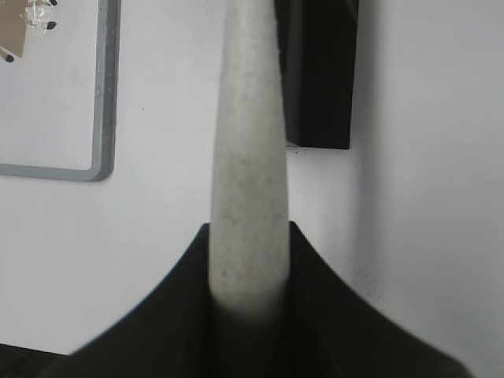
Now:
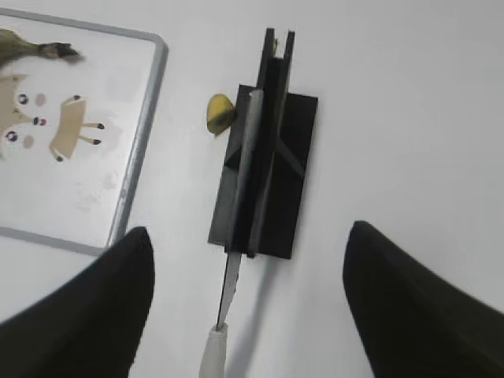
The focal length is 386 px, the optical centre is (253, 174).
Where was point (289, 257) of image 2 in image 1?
[347, 147]
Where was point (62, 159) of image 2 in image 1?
[13, 58]
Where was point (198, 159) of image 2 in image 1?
[194, 25]
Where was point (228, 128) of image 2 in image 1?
out of view
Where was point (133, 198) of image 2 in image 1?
[115, 96]
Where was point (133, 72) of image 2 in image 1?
out of view
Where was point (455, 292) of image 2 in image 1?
on the gripper
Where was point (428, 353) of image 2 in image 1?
on the gripper
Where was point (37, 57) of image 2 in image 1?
out of view
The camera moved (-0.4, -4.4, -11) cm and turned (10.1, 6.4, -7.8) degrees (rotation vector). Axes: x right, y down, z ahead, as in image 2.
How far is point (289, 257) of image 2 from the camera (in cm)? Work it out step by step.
Match in image 1: (347, 147)
Lens distortion: small
With the camera's turn undone = (347, 147) rotated by (-10.1, -6.4, 7.8) degrees = (301, 225)
Parallax in y = 225 - 257 = -32 px
Pixels from centre = 225 - 174 = 51 px
Depth = (focal length * move down - pixels from centre * move ahead) / parallax = (386 * (-4.4) - 51 * (-11)) / (-32) = (-1698.4 - (-561)) / (-32) = -1137.4 / (-32) = 35.5 cm
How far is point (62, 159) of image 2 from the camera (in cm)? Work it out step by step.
Match in image 1: (13, 58)
Lens distortion: small
With the camera's turn undone = (13, 58) rotated by (-10.1, -6.4, 7.8) degrees = (-24, 88)
Parallax in x = -24 - 62 = -86 px
Pixels from centre = -24 - 253 = -277 px
Depth = (focal length * move right - pixels from centre * move ahead) / parallax = (386 * (-0.4) - (-277) * (-11)) / (-86) = (-154.4 - 3047) / (-86) = -3201.4 / (-86) = 37.2 cm
